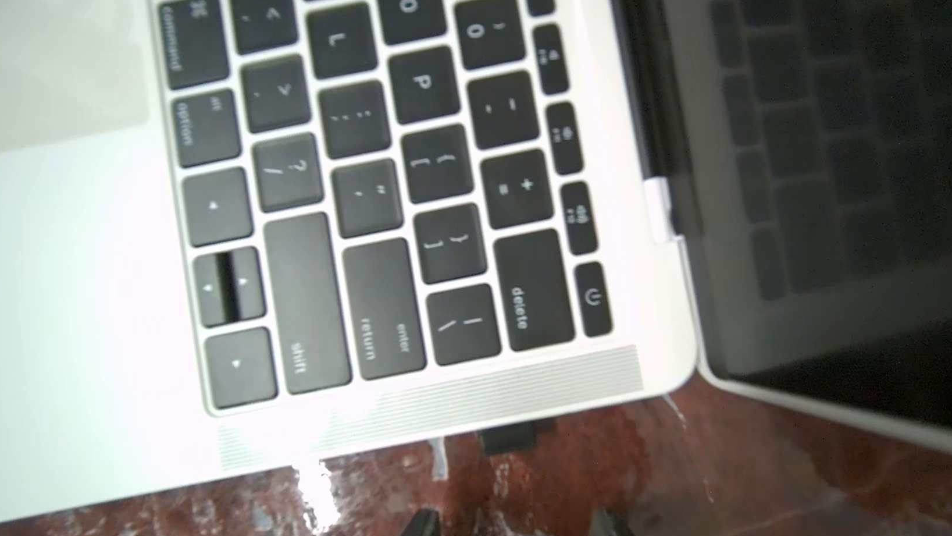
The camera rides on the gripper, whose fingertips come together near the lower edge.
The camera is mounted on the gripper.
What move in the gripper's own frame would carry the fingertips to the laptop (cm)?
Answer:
left by 4.0, up by 6.5 and forward by 3.5
